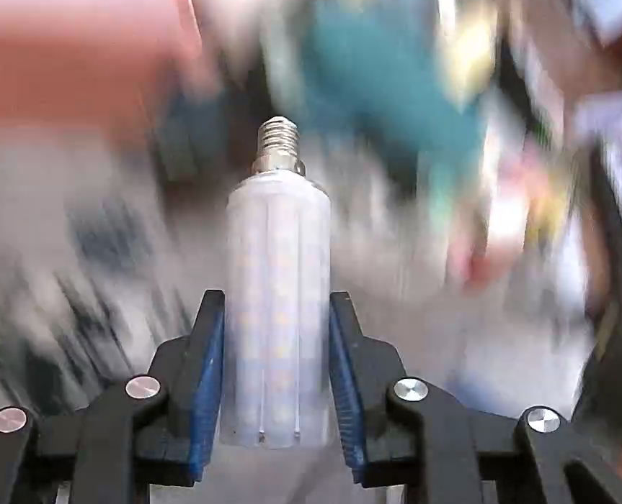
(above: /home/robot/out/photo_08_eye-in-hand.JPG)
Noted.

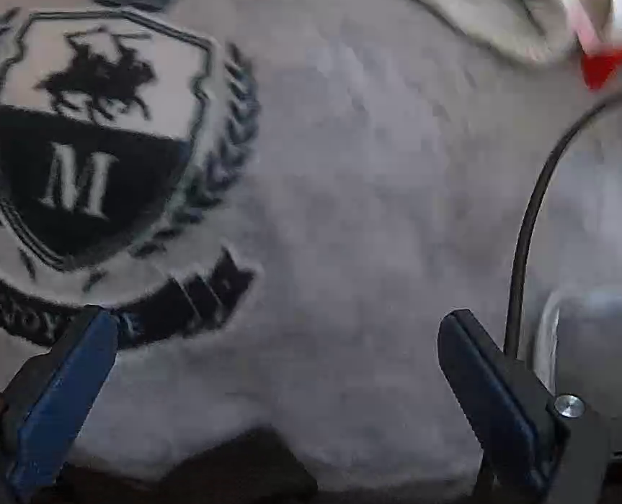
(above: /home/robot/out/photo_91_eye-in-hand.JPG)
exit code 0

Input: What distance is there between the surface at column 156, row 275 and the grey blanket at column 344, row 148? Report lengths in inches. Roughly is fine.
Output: About 3in.
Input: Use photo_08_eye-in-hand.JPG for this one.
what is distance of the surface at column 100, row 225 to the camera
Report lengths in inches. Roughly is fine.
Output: About 9in.
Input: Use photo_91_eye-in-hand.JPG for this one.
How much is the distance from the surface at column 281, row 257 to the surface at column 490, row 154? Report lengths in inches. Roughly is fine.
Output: About 4in.
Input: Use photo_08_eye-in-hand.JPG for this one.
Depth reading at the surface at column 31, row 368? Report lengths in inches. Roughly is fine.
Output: About 8in.
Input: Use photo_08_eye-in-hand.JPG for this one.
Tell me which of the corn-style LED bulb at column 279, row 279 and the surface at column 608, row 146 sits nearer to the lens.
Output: The corn-style LED bulb at column 279, row 279.
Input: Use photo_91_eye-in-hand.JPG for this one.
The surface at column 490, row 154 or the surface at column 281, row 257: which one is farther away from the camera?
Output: The surface at column 490, row 154.
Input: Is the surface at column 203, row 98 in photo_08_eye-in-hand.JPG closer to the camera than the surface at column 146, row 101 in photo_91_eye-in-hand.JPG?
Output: No.
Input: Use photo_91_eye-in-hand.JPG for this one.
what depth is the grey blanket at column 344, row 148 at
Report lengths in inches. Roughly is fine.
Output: About 6in.
